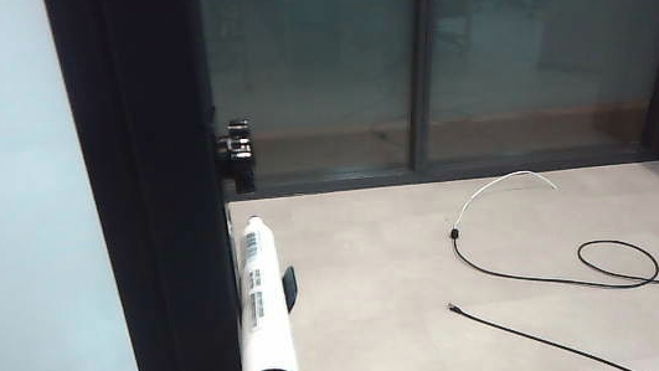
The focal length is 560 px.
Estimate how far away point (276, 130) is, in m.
2.127
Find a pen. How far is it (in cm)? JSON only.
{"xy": [262, 314], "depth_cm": 17.3}
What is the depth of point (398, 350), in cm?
146.2
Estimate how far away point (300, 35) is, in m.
1.972
